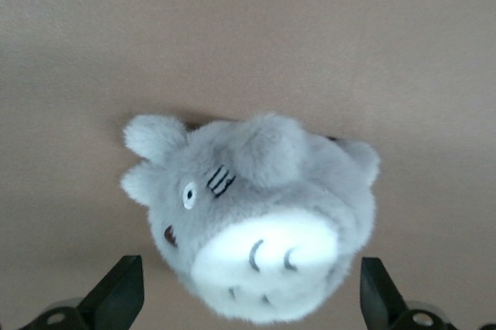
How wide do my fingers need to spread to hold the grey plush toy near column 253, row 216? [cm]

Around 9.6 cm

